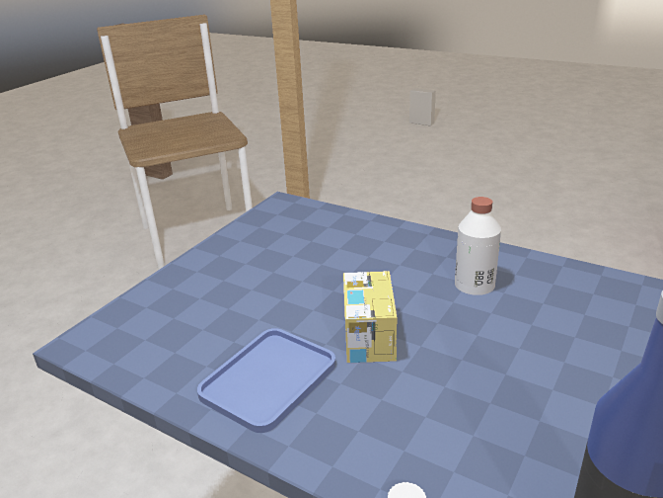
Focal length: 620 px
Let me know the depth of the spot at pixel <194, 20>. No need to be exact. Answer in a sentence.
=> The spot at pixel <194, 20> is at a depth of 2410 mm.
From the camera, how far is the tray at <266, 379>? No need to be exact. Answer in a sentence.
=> The camera sees the tray at <266, 379> at a depth of 797 mm.
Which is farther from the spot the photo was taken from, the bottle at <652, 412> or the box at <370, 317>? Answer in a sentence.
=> Of the bottle at <652, 412> and the box at <370, 317>, the one farther from the camera is the box.
